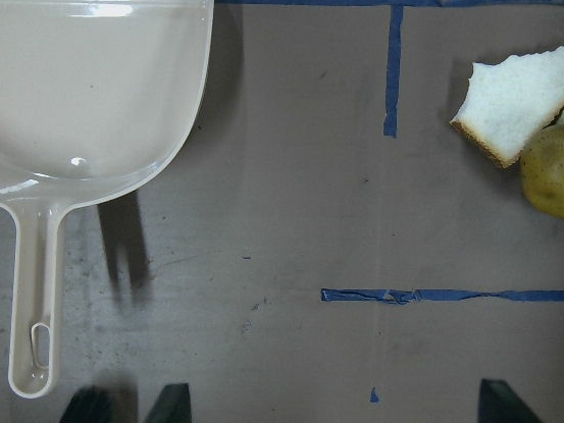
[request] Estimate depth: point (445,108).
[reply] around 14.9in
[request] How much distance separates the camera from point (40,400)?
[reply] around 16.8in
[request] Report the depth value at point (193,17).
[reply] around 14.4in
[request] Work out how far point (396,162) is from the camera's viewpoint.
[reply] around 15.2in
